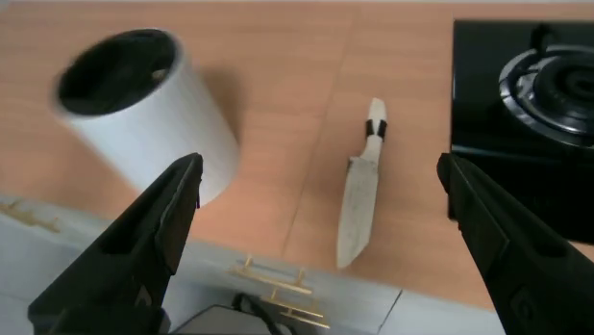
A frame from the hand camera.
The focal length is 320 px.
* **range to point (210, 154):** 0.396 m
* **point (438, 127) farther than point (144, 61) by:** 0.124 m
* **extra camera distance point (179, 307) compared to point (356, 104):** 0.682 m
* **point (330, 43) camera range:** 0.586 m
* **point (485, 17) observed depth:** 0.555 m
